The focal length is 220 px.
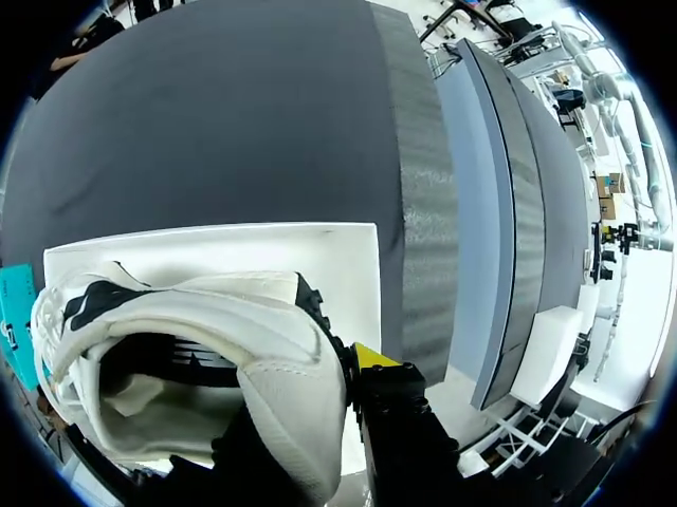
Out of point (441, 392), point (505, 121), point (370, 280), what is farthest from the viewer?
point (441, 392)

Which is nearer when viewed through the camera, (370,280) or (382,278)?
(370,280)

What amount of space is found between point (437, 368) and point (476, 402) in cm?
37.3

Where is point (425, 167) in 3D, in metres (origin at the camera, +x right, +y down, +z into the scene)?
(0.153, -0.157, 0.340)

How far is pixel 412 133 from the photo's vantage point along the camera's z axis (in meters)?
0.330

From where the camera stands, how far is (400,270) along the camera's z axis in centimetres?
33.6

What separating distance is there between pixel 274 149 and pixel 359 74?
219 mm

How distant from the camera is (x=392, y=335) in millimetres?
341

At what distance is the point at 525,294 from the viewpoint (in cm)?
47.5

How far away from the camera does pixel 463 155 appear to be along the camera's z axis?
0.580 m

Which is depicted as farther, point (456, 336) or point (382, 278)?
point (456, 336)

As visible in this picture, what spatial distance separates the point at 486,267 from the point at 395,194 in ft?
1.400

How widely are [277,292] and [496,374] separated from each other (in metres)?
0.712

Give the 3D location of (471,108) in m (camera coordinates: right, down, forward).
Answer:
(0.431, -0.482, 0.496)

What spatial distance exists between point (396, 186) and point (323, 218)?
0.417 feet

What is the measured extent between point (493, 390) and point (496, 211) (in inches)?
21.78

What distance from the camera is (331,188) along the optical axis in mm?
299

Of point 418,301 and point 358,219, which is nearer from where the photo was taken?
point 358,219

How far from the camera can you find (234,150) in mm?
260

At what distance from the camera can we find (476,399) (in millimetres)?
514

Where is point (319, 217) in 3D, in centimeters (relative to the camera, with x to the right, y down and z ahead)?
(-2.2, -5.6, 29.7)

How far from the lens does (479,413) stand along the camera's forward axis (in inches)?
18.98

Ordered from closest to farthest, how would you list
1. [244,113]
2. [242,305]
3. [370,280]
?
[242,305] → [370,280] → [244,113]
